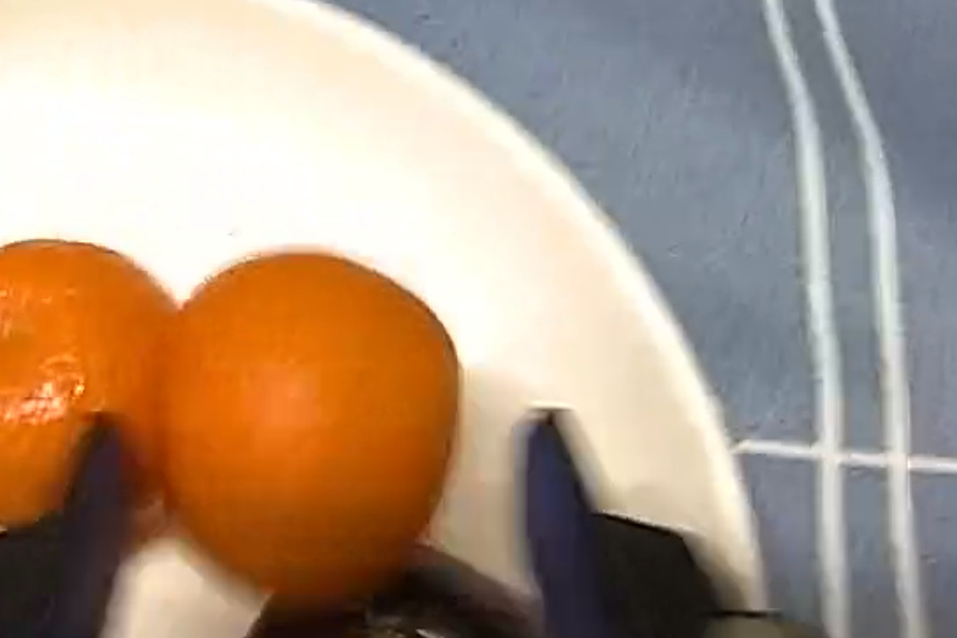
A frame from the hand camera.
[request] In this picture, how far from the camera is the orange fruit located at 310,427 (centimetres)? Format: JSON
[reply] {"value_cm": 13.1}
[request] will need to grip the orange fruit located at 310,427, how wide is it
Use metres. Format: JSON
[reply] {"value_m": 0.037}
